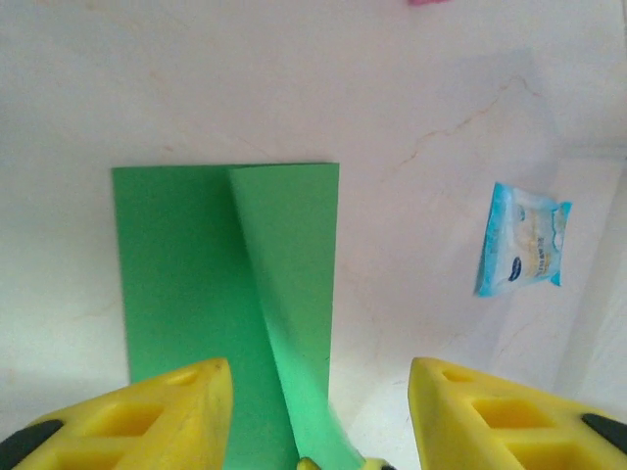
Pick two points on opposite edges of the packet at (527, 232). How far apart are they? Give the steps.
Actual size ~ 8.8 cm
Edges: (517, 286), (535, 195)
Size in pixels = sqrt((535 - 517)**2 + (286 - 195)**2) = 93 px
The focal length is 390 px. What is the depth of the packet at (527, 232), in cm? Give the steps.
Distance from the camera = focal length * actual size / size in pixels = 390 * 8.8 / 93 = 36.9 cm
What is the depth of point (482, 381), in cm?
7.6
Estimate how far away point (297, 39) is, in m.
0.153
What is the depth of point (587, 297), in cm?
63.1
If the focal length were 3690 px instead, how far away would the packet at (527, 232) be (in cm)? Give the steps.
Distance from the camera = focal length * actual size / size in pixels = 3690 * 8.8 / 93 = 349.2 cm
